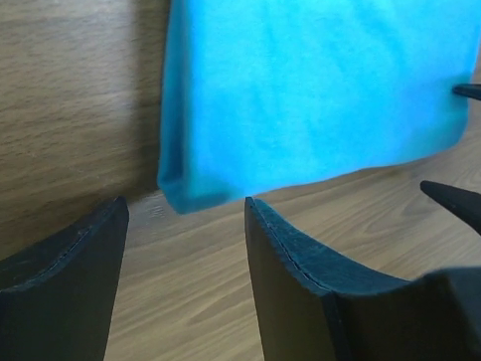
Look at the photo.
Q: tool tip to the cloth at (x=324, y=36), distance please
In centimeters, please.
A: 9.4
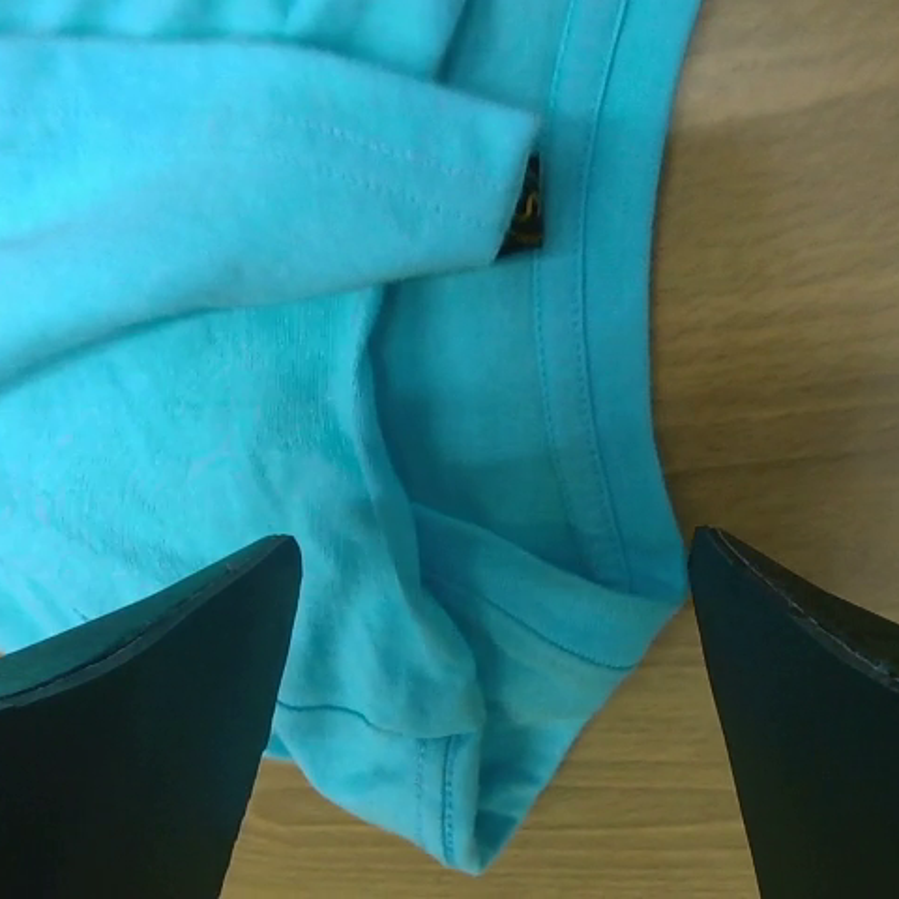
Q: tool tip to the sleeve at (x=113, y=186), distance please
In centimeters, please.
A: 9.8
